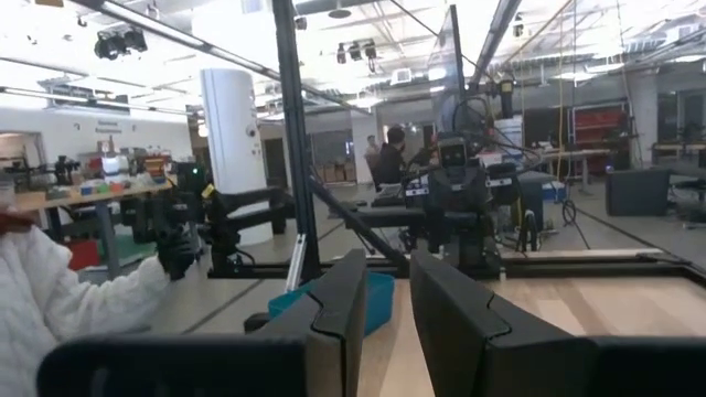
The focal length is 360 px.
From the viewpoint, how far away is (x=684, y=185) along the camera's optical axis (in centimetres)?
374.6

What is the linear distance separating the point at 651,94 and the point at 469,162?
486.8 centimetres

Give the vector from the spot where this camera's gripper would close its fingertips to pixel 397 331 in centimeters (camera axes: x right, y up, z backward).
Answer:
(5.6, -18.4, -44.5)

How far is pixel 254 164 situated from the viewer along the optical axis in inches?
152.80

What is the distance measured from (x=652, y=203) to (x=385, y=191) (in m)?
3.88

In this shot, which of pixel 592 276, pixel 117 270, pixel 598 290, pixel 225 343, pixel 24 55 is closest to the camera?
pixel 225 343

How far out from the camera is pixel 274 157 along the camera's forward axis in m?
4.54

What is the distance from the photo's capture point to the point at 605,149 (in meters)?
4.25

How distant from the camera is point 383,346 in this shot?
515 millimetres

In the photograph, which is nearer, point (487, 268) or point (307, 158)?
point (487, 268)

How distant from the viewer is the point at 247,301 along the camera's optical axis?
30.05 inches

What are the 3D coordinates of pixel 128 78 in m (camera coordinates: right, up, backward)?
(-2.815, 1.523, -4.396)

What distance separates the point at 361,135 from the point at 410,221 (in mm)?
3436

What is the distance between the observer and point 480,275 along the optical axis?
28.53 inches

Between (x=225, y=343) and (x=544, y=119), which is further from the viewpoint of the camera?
(x=544, y=119)

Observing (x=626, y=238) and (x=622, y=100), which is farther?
(x=622, y=100)

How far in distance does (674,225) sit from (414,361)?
433.5 cm

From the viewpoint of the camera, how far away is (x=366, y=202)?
1.44 metres

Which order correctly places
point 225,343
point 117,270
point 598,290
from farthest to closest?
point 117,270, point 598,290, point 225,343

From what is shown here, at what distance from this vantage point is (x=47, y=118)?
4.12m

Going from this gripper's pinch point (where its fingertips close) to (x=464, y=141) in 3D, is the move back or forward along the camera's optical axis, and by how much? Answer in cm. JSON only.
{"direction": "forward", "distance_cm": 52.3}

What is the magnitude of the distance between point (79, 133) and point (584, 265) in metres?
5.41

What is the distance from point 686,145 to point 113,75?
6.81 meters

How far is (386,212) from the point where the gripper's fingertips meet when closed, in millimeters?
1168

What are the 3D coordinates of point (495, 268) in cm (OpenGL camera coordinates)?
(28.6, -13.7, -72.3)

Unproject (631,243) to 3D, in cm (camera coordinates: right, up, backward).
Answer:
(241.7, -36.6, -308.6)

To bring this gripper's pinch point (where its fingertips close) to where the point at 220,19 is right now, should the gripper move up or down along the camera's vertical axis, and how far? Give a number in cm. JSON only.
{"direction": "up", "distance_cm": 185.9}
